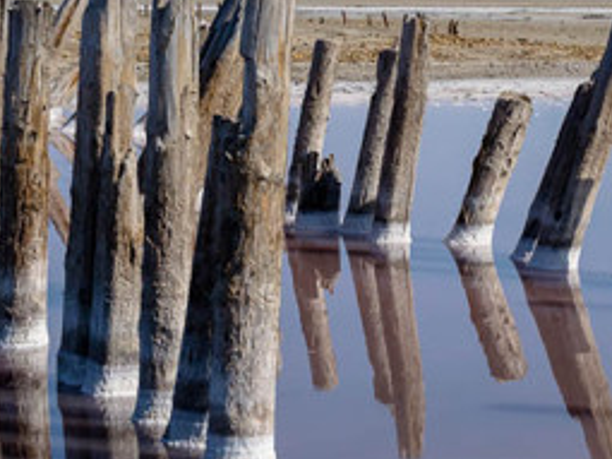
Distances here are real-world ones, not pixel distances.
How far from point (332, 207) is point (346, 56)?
17.3m

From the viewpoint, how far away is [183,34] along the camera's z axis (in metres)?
8.85

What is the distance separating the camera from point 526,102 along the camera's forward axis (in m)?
14.3

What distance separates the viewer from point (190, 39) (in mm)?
8900

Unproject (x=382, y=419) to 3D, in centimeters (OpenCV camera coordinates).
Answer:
(41, 102, 967)

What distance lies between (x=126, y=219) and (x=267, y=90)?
1.67m

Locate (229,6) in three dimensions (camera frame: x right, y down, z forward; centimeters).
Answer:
(-45, -132, 1080)

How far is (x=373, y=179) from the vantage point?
1570 centimetres

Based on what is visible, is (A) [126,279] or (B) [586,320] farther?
(B) [586,320]

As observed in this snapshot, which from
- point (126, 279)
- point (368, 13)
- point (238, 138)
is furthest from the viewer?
point (368, 13)

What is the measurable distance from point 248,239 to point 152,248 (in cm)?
102

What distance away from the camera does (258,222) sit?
7909mm

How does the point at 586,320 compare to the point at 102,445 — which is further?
the point at 586,320

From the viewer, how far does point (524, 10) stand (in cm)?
5954

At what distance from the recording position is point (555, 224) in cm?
1385

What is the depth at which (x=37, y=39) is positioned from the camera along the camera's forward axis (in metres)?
10.4

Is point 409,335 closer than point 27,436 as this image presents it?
No

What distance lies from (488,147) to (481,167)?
29 cm

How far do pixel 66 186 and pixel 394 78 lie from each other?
232 inches

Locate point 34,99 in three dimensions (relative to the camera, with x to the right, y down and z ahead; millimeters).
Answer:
(-1540, -734, 10328)

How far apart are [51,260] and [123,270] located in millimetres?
5491

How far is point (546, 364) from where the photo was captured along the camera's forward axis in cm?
1101

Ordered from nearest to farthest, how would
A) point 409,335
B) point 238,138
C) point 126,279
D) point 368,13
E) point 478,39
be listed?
point 238,138 → point 126,279 → point 409,335 → point 478,39 → point 368,13
